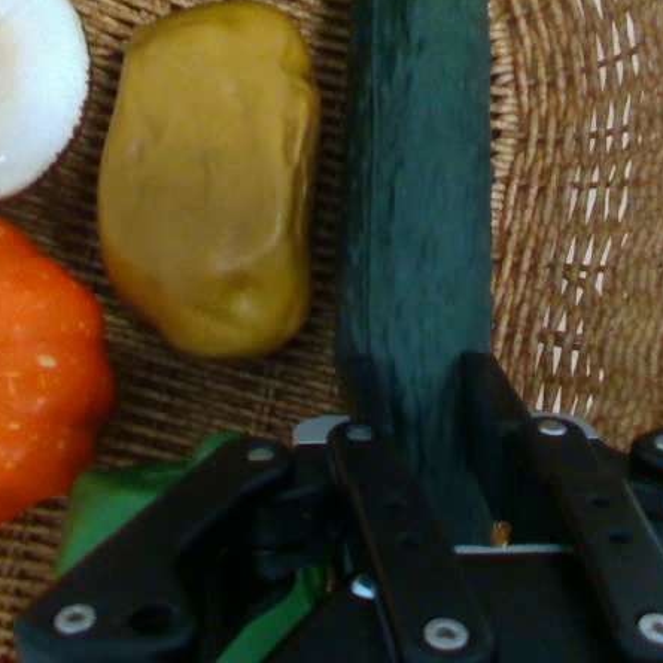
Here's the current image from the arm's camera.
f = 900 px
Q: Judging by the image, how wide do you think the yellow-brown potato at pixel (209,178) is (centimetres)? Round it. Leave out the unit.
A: 5
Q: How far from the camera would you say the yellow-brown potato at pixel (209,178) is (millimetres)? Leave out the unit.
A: 217
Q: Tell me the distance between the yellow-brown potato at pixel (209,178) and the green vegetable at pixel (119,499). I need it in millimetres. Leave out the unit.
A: 78
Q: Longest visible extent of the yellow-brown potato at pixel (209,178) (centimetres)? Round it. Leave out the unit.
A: 9
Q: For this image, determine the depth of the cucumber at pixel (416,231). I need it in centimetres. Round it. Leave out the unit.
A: 21
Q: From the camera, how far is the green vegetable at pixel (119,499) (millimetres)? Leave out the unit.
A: 195
